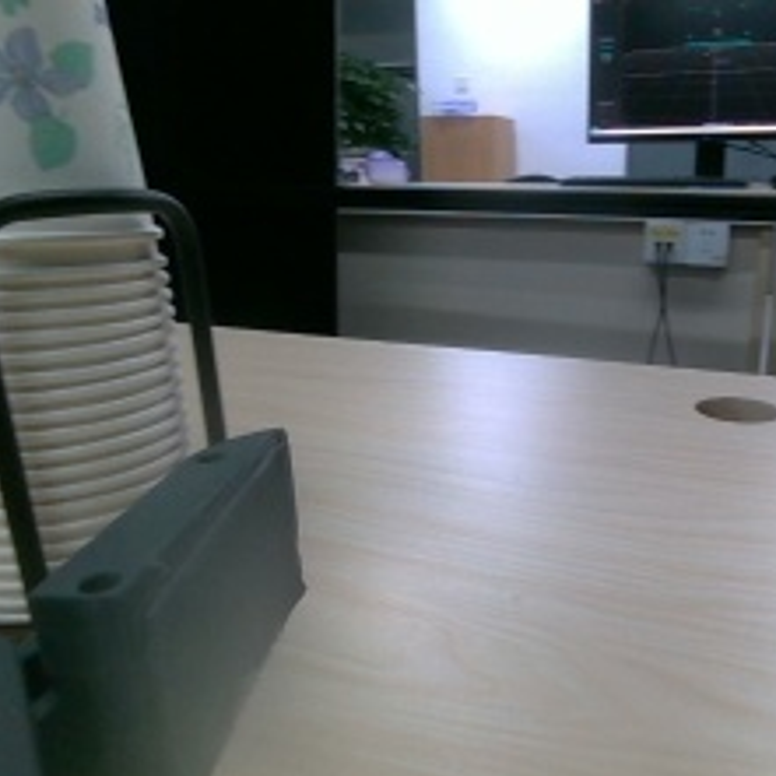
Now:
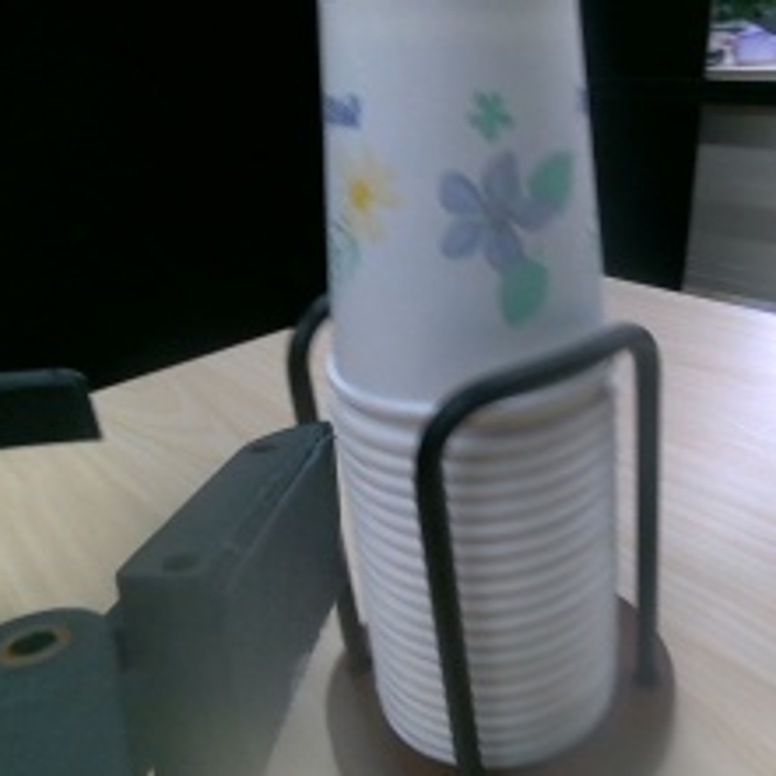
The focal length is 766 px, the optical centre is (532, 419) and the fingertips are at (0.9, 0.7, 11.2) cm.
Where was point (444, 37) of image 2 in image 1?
out of view
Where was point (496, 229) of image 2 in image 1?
[23, 88]
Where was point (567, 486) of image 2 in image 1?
[116, 324]
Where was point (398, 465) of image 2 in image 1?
out of view
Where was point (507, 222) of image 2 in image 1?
[33, 84]
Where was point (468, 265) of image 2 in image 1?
out of view
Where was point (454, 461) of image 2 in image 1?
out of view
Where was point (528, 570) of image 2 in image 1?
[84, 400]
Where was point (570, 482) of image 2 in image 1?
[119, 321]
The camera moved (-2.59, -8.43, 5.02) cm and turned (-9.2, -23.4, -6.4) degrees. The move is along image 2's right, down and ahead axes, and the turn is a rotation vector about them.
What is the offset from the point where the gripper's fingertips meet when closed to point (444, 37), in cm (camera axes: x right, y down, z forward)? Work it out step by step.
Same point in image 1: out of view, so can't triangulate
Depth by eye ≈ 13.8 cm
Right of the camera = (x - centre x) · depth / focal length = (444 - 532) · 13.8 / 766 = -1.6 cm
Down from the camera = (y - centre y) · depth / focal length = (37 - 419) · 13.8 / 766 = -6.9 cm
From the fingertips = (right, down, depth) - fingertips = (-1.6, -6.9, 13.8) - (0.9, 0.7, 11.2) = (-2.5, -7.6, 2.6) cm
Is that point where the fingertips would close? no
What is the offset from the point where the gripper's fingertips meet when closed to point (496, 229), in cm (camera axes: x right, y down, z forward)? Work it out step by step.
Same point in image 1: (23, 88)
Lens distortion: small
Without the rotation = (23, 88) rotated by (9.2, 23.4, 6.4) degrees = (412, -40)
Shift in y = -40 - 229 = -269 px
Pixels from centre = -40 - 419 = -459 px
Depth = (focal length · move down - pixels from centre · move ahead) / shift = (766 · (-8.43) - (-459) · 5.02) / (-269) = (-6457.38 - (-2304.18)) / (-269) = -4153.2 / (-269) = 15.4 cm
Right of the camera = (x - centre x) · depth / focal length = (496 - 532) · 15.4 / 766 = -0.7 cm
Down from the camera = (y - centre y) · depth / focal length = (229 - 419) · 15.4 / 766 = -3.8 cm
From the fingertips = (right, down, depth) - fingertips = (-0.7, -3.8, 15.4) - (0.9, 0.7, 11.2) = (-1.6, -4.5, 4.2) cm
Is that point where the fingertips would close? no
